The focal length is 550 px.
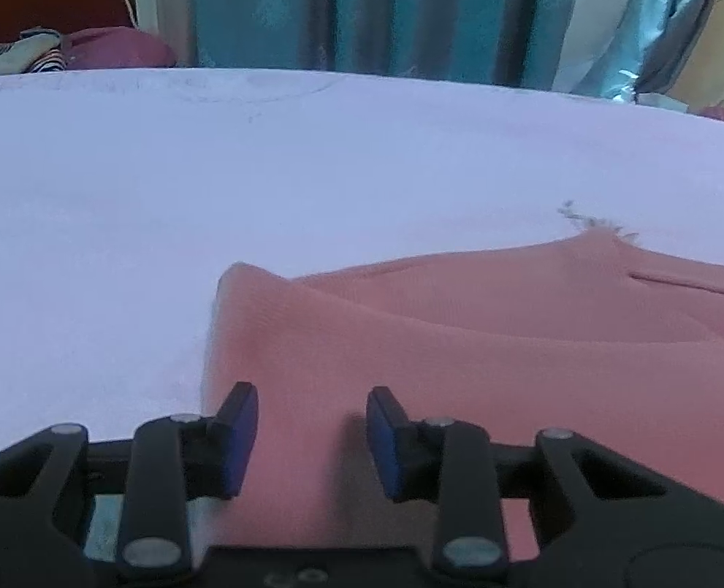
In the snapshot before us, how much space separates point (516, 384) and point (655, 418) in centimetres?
5.4

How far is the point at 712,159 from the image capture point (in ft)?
1.130

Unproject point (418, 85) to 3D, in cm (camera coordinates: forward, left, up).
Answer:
(38.1, -4.4, 15.3)

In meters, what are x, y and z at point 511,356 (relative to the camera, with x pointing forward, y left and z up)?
(0.192, -0.055, -0.023)

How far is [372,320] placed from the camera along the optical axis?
0.658 feet

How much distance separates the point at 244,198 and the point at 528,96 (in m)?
0.245

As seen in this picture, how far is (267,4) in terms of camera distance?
1032 mm

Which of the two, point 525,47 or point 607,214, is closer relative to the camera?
point 607,214

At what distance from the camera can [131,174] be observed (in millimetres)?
273

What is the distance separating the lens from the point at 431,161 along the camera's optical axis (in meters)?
0.302

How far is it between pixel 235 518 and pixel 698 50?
4.716ft

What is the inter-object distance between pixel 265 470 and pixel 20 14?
1415mm

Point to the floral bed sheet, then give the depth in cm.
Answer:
(35, 248), 22.4 cm

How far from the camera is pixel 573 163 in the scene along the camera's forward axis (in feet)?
1.042

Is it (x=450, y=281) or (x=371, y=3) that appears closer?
(x=450, y=281)

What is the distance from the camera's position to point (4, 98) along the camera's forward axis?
0.341 meters

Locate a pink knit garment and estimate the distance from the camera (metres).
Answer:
(583, 358), 0.194 metres

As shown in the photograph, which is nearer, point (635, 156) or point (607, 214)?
point (607, 214)

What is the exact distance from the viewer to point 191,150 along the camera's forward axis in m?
0.294
